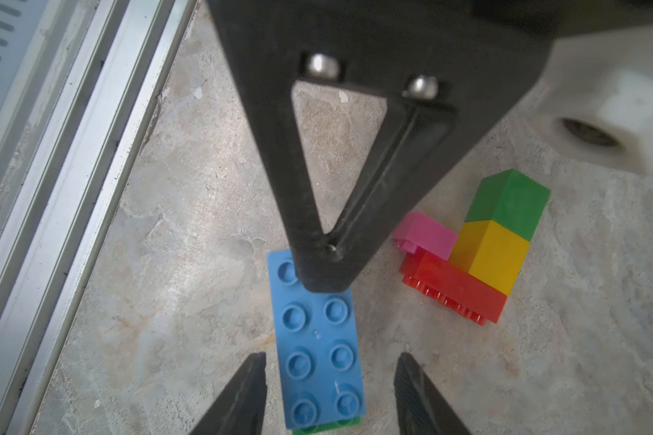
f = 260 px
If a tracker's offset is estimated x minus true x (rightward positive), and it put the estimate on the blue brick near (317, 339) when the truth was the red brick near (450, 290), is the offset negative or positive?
Negative
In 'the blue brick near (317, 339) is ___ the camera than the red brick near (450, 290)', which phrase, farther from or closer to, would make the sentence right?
Closer to
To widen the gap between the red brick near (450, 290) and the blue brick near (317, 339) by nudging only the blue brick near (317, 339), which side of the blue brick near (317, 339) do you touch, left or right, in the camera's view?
Right
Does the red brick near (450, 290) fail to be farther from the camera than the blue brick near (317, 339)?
No
